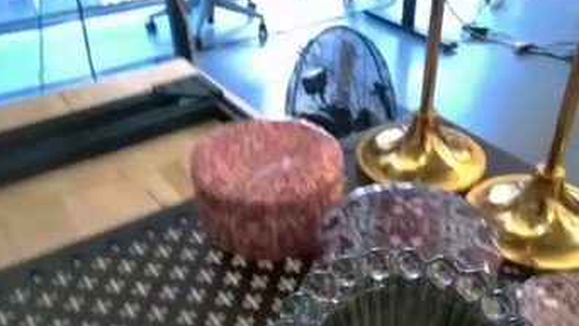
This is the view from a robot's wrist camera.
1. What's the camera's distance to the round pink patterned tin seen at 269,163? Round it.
21 cm
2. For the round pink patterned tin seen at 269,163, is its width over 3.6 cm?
yes
